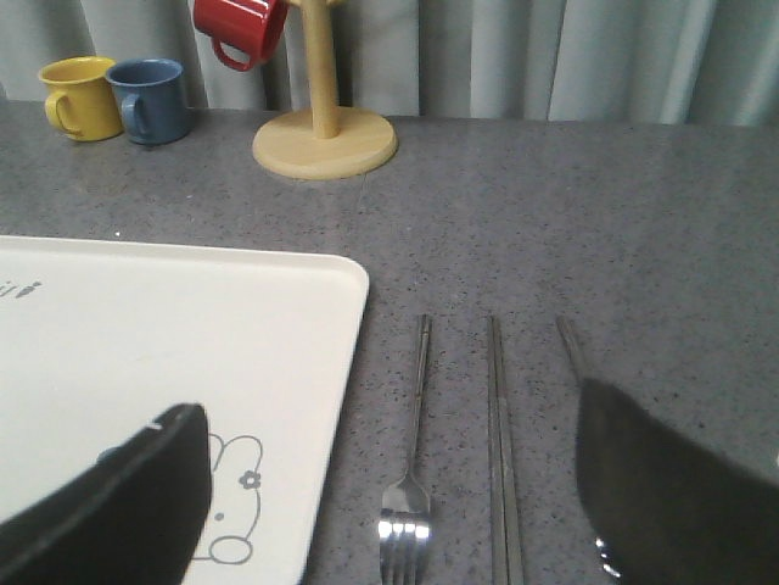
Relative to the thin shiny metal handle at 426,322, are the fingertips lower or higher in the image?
lower

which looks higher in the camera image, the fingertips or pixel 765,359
pixel 765,359

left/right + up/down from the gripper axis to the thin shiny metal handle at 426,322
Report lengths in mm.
23 mm right and 101 mm down

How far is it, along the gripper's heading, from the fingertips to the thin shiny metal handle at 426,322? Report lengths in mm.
275 mm

